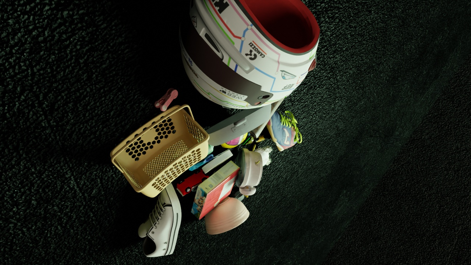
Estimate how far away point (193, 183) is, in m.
0.932
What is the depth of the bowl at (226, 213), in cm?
108.4
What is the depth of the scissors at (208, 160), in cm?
92.5
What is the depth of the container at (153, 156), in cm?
71.3
